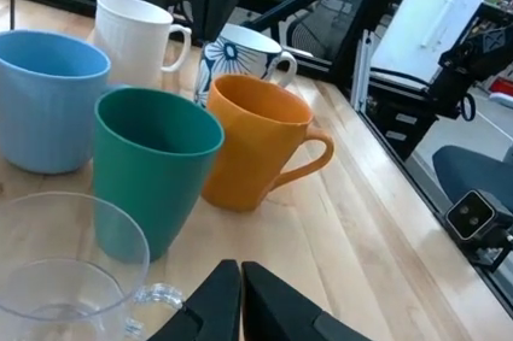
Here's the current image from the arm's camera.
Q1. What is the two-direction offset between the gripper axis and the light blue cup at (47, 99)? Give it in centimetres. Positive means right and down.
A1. -12.1, -3.4

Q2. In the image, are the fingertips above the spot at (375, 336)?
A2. yes

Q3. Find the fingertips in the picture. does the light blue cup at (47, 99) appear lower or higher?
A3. higher

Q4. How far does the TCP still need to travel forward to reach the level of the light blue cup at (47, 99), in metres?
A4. 0.186

